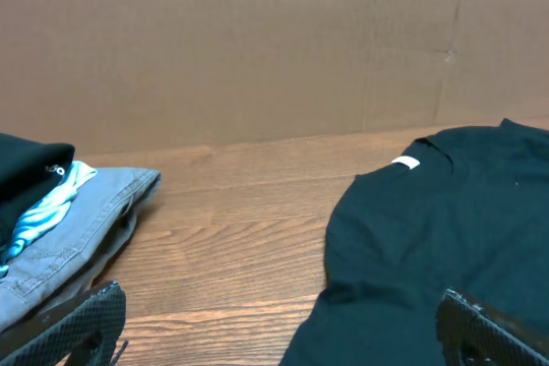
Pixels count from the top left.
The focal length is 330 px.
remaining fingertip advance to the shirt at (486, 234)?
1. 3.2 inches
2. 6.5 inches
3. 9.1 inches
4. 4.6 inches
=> 3
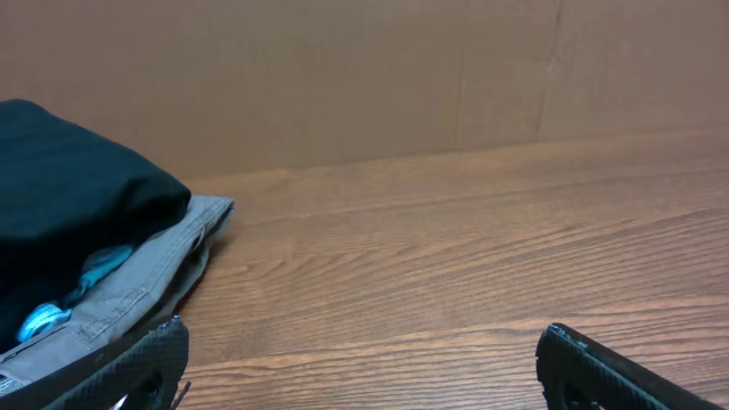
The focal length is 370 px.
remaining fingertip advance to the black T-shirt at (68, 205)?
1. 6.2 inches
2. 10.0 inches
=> 1
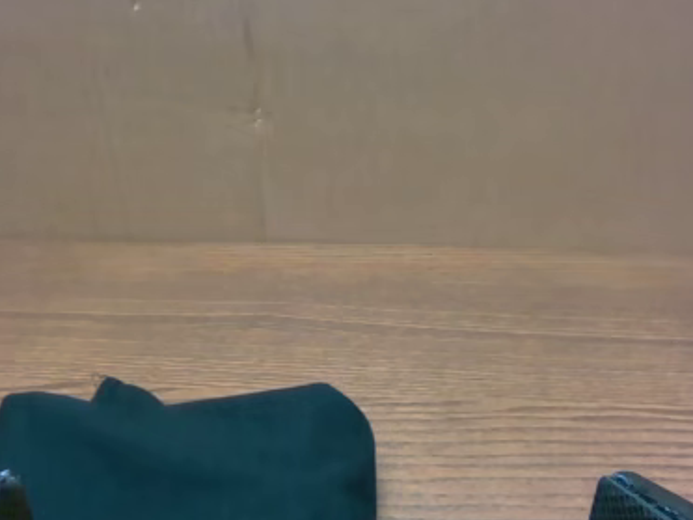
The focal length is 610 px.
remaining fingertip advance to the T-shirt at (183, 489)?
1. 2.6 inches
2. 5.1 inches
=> 2
